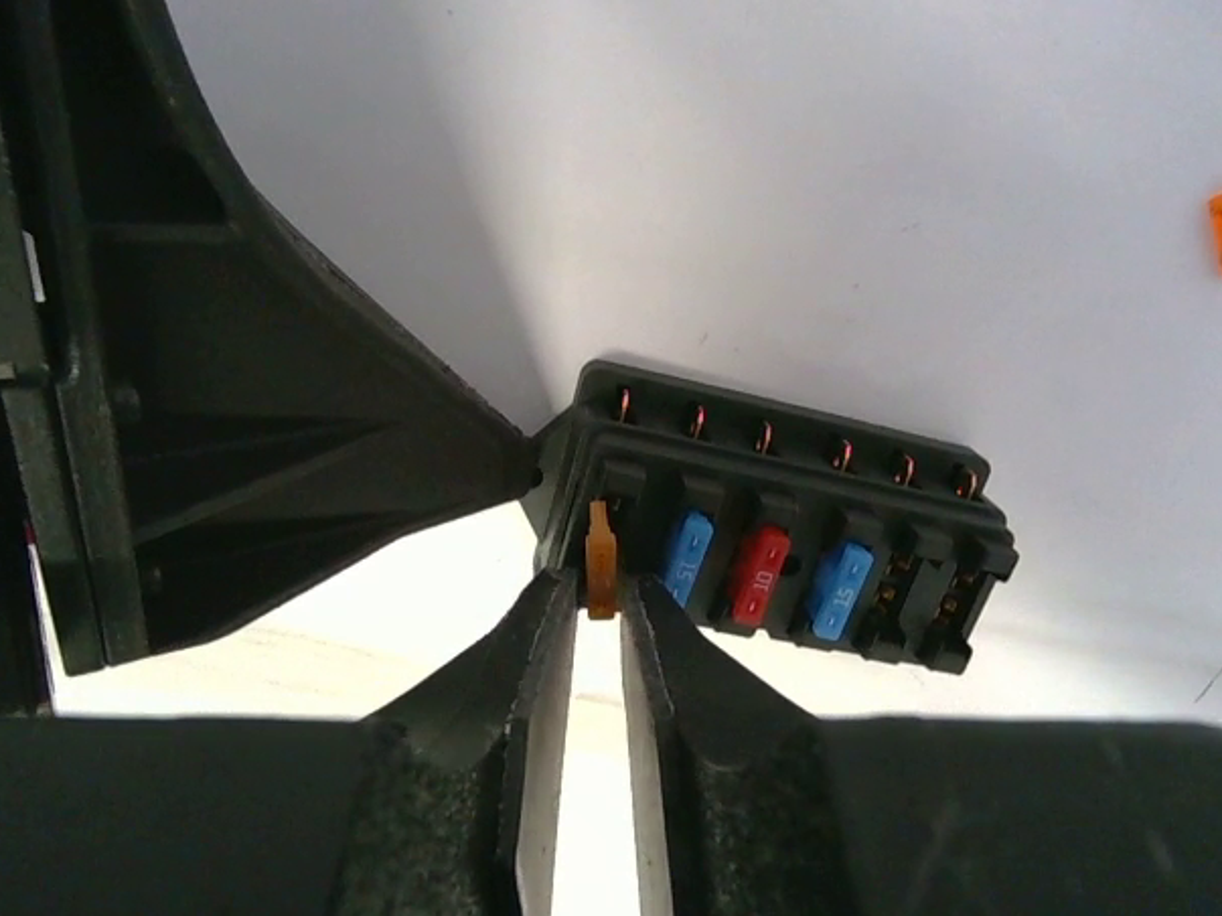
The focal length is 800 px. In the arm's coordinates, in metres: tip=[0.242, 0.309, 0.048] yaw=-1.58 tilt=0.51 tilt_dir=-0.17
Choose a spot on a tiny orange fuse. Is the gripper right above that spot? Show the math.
Tiny orange fuse: at (598, 552)
Where the gripper would land: (581, 588)
Error right in the picture ≈ 0.003 m
Error up in the picture ≈ 0.008 m
Picture right, in the arm's axes = (cos(yaw), sin(yaw)) = (cos(-1.58), sin(-1.58)) = (-0.009, -1.000)
Picture up, in the arm's axes = (-sin(yaw), cos(yaw)) = (1.000, -0.009)
Move = error right · picture right + error up · picture up = 0.003 · (-0.009, -1.000) + 0.008 · (1.000, -0.009) = (0.008, -0.003) m
Target = tip + move = (0.242, 0.309) + (0.008, -0.003) = (0.250, 0.306) m
Length of the move = √(0.008² + (-0.003)²) = 0.009 m
Lined up (within 0.02 m)? 0.009 < 0.02, so yes
